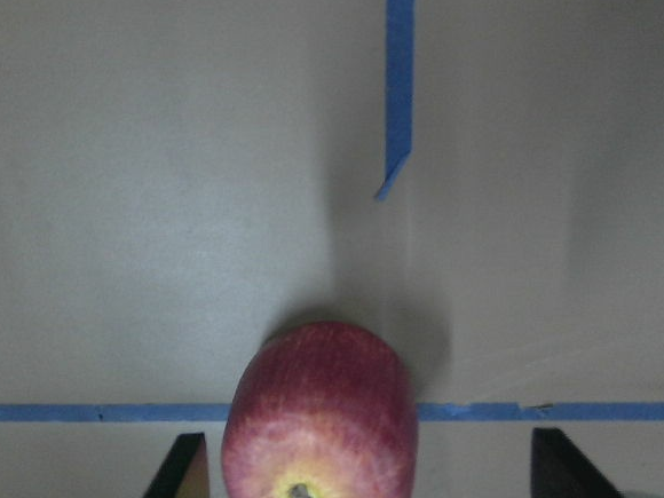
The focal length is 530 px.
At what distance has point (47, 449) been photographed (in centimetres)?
25.4

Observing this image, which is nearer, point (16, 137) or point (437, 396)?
point (16, 137)

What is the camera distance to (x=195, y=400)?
0.24 metres

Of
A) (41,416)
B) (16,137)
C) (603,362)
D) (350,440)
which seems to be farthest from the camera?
(41,416)

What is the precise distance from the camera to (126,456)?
0.832 ft

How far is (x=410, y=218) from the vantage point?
8.24 inches

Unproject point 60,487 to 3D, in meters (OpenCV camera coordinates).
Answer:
(-0.135, 0.119, 0.262)

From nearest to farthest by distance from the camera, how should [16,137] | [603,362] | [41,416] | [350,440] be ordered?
[350,440] < [16,137] < [603,362] < [41,416]

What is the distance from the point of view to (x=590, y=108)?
0.19 m

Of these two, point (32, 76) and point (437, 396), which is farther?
point (437, 396)

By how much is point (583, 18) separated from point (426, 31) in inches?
2.11

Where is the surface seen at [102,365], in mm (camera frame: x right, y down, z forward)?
(-103, 52, 237)

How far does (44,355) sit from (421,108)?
19.5 centimetres

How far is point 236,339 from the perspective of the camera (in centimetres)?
23.0

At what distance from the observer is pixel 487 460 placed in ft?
0.81

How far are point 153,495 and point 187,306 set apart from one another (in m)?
0.12

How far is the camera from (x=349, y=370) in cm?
19.3

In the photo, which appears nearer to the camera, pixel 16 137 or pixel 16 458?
pixel 16 137

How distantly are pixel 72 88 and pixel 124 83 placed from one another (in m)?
0.02

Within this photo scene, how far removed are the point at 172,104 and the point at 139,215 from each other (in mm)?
47

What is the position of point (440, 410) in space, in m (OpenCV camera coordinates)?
(0.048, 0.072, 0.238)

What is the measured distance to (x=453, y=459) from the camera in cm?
24.7
